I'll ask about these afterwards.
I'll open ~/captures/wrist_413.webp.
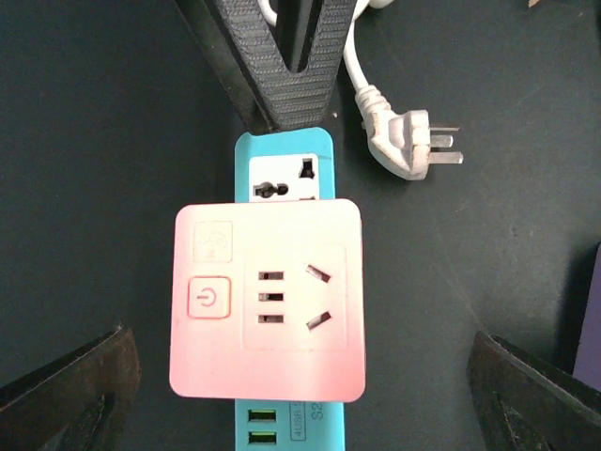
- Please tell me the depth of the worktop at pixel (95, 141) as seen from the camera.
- 22.3 centimetres.
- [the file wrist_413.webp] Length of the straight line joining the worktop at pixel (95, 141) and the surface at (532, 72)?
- 25.8 centimetres.
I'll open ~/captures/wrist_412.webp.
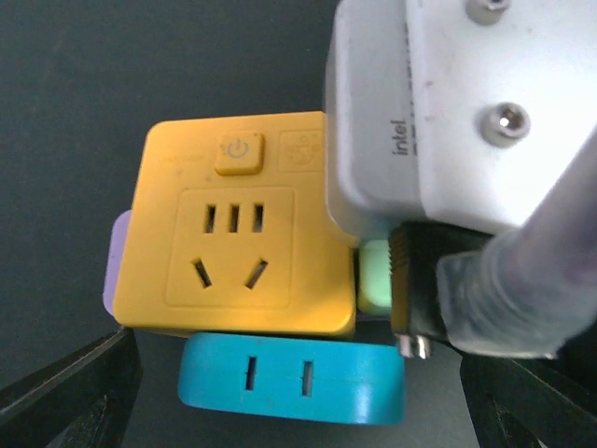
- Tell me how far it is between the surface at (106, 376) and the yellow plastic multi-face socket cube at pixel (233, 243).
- 4.0 centimetres.
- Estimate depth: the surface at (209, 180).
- 9.0 centimetres.
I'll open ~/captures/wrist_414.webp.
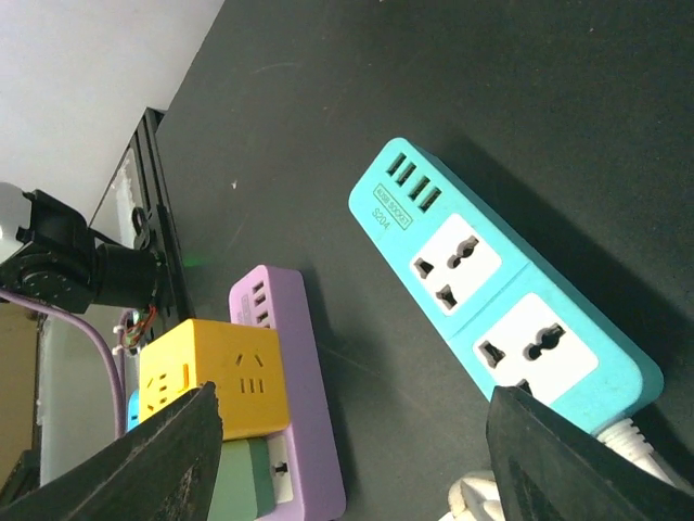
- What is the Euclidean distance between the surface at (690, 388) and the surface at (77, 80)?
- 71.2 centimetres.
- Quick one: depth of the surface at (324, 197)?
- 30.1 centimetres.
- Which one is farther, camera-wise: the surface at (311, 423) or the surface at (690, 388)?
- The surface at (311, 423).
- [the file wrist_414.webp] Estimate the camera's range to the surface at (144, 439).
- 7.1 centimetres.
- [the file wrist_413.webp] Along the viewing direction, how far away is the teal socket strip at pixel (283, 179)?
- 17.7 centimetres.
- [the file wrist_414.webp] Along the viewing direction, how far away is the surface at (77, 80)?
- 57.7 centimetres.
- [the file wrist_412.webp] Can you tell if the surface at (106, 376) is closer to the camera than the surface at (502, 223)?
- No.
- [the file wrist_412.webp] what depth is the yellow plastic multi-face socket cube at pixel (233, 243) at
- 8.5 centimetres.
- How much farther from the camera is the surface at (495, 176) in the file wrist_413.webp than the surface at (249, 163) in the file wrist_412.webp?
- 11.1 centimetres.
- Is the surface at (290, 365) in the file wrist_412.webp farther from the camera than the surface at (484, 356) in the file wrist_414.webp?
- No.
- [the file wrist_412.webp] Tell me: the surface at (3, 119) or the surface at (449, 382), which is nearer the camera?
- The surface at (449, 382).
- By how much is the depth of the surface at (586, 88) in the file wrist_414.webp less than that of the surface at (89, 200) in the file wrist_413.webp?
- 3.1 centimetres.
